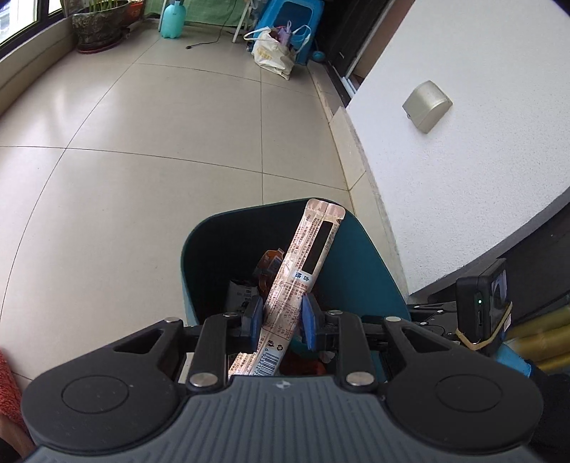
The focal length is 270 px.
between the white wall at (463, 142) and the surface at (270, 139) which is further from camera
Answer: the surface at (270, 139)
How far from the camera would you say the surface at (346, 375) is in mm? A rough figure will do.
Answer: 63 millimetres
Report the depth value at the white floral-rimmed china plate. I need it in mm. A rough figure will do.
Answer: white floral-rimmed china plate not visible
